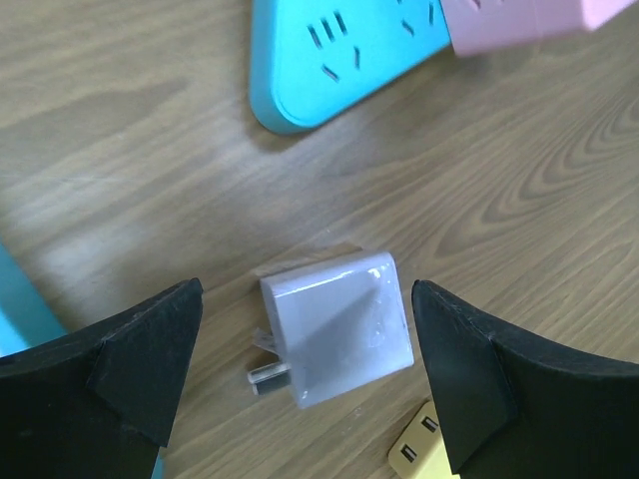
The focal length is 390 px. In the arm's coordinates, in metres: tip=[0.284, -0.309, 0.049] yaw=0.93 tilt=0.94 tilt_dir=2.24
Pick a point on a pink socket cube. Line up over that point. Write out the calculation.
Pink socket cube: at (482, 25)
Going straight down, the gripper lands at: (300, 285)
Error right in the picture: about 0.069 m
Error up in the picture: about 0.104 m
Picture right, in the arm's axes = (cos(yaw), sin(yaw)) = (cos(0.93), sin(0.93)) = (0.598, 0.802)
Picture up, in the arm's axes = (-sin(yaw), cos(yaw)) = (-0.802, 0.598)
Move = error right * picture right + error up * picture up = 0.069 * (0.598, 0.802) + 0.104 * (-0.802, 0.598) = (-0.042, 0.118) m
New position = tip + move = (0.284, -0.309) + (-0.042, 0.118) = (0.242, -0.191) m
Length of the move = sqrt((-0.042)^2 + 0.118^2) = 0.125 m
Lined up before the move (within 0.02 m)? 0.125 >= 0.02, so no
